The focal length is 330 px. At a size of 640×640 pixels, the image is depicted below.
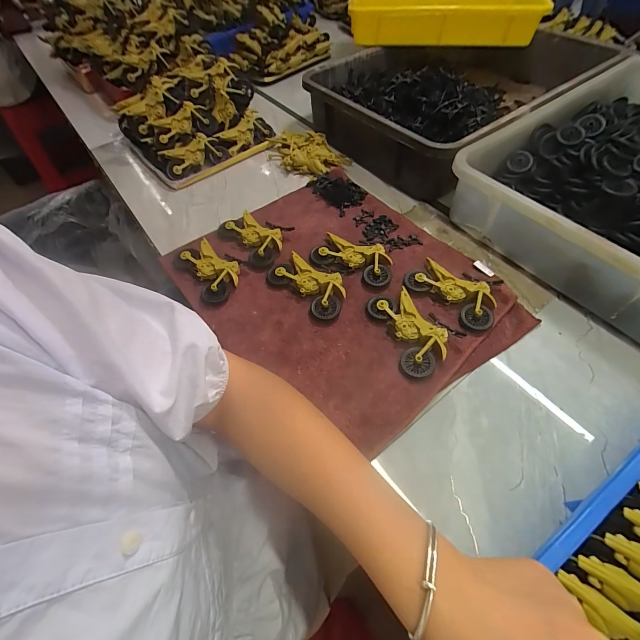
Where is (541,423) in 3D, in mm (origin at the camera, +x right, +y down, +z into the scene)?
(230, 107, 346)

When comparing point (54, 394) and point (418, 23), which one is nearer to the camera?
point (54, 394)

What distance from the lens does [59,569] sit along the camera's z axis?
153 millimetres

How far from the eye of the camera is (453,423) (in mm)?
345

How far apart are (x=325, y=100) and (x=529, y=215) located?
398mm

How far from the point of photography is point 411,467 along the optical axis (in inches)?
12.64

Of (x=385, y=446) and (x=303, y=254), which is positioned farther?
(x=303, y=254)

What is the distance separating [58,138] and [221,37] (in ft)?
3.391

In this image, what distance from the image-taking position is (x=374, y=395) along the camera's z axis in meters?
0.362

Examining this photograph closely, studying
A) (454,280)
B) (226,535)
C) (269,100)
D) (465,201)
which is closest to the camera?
(226,535)

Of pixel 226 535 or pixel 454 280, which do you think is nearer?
pixel 226 535

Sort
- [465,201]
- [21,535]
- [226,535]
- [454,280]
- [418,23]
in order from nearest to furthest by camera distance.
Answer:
[21,535], [226,535], [454,280], [465,201], [418,23]

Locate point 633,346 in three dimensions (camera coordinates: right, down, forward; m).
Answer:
(0.367, 0.031, 0.392)

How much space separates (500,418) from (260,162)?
579mm

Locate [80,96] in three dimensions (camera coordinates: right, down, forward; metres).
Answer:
(-0.573, -0.536, 0.773)

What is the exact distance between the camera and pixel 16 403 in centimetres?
15.4

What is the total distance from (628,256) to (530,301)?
11.1 centimetres

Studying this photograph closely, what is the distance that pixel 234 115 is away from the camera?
59.8 cm

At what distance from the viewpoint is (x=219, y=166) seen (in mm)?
600

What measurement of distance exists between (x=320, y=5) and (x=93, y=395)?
121.2 centimetres

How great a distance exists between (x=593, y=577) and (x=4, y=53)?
75.93 inches

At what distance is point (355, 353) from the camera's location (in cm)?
39.3

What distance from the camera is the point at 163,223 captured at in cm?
52.8
